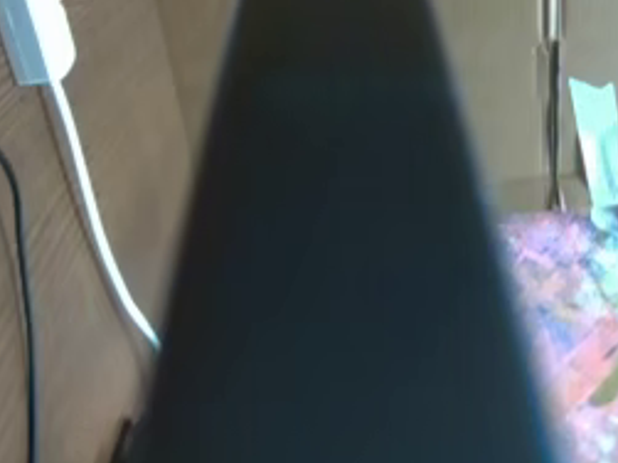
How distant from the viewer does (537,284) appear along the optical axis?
1098 millimetres

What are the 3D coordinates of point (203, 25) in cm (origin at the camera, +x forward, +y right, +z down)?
(92.1, -12.1, -23.7)

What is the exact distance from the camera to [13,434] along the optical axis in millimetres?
473

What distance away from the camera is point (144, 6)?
846 mm

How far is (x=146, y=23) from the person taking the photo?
838 mm

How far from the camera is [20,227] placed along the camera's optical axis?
50.6 centimetres

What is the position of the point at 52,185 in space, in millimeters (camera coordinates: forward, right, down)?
(565, -179, -32)

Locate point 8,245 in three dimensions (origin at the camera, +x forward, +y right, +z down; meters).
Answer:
(0.489, -0.182, 0.008)

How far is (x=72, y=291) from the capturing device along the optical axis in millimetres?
580

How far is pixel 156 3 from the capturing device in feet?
2.935

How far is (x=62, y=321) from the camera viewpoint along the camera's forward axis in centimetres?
55.5

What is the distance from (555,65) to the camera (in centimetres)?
93.9

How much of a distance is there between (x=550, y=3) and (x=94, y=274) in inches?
23.64
